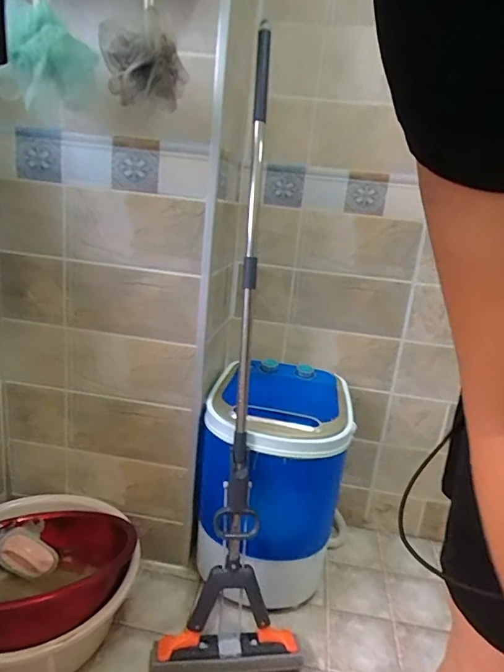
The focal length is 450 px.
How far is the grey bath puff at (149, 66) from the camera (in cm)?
69.7
